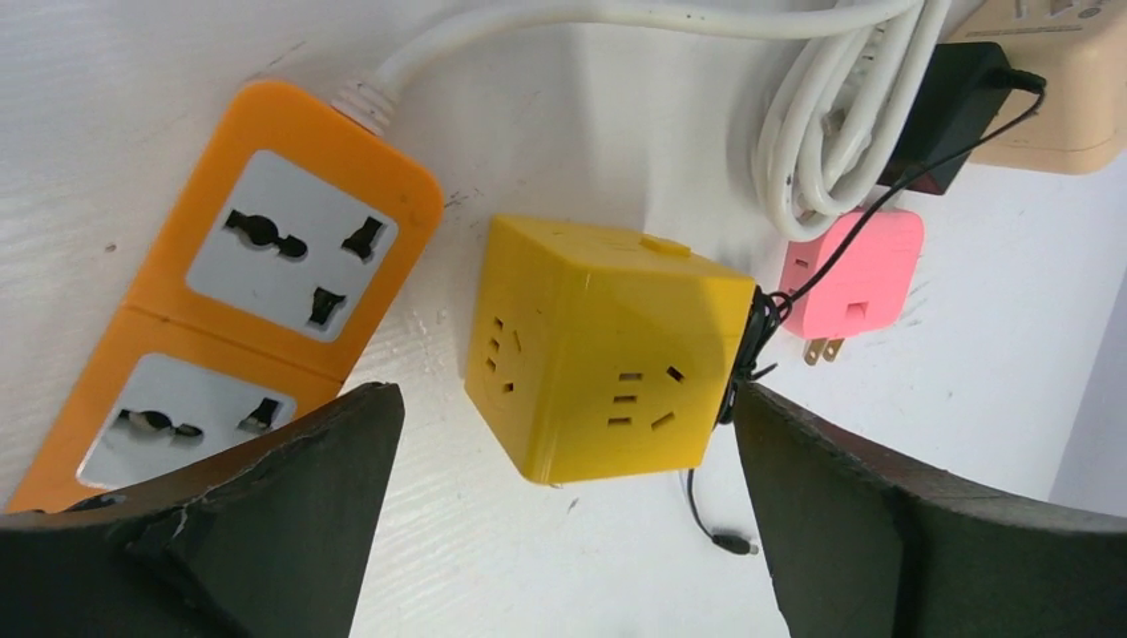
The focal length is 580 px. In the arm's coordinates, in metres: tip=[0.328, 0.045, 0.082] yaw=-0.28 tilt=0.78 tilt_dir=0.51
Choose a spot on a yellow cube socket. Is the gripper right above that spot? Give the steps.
Yellow cube socket: pixel (612, 313)
Going straight down, the gripper lands at: (571, 388)
Offset right in the image ≈ 0.003 m
Offset up in the image ≈ 0.024 m
Image right, in the arm's axes = (cos(yaw), sin(yaw)) = (cos(-0.28), sin(-0.28)) = (0.961, -0.276)
Image up, in the arm's axes = (-sin(yaw), cos(yaw)) = (0.276, 0.961)
Move = offset right × image right + offset up × image up = 0.003 × (0.961, -0.276) + 0.024 × (0.276, 0.961) = (0.010, 0.022) m
Goal = tip + move = (0.328, 0.045) + (0.010, 0.022) = (0.338, 0.067) m
Length of the move = √(0.010² + 0.022²) = 0.024 m
Lined up (within 0.02 m)? 0.024 ≥ 0.02, so no
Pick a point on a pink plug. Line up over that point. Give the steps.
Pink plug: pixel (851, 306)
Going straight down, the gripper lands at: (571, 388)
Offset right in the image ≈ 0.155 m
Offset up in the image ≈ -0.013 m, ignoring height (the point only appears above the landing spot because of the viewpoint)
Image right, in the arm's axes = (cos(yaw), sin(yaw)) = (cos(-0.28), sin(-0.28)) = (0.961, -0.276)
Image up, in the arm's axes = (-sin(yaw), cos(yaw)) = (0.276, 0.961)
Move = offset right × image right + offset up × image up = 0.155 × (0.961, -0.276) + (-0.013) × (0.276, 0.961) = (0.145, -0.055) m
Goal = tip + move = (0.328, 0.045) + (0.145, -0.055) = (0.473, -0.010) m
Length of the move = √(0.145² + (-0.055)²) = 0.155 m
Lined up before moving (within 0.02 m)? 0.155 ≥ 0.02, so no
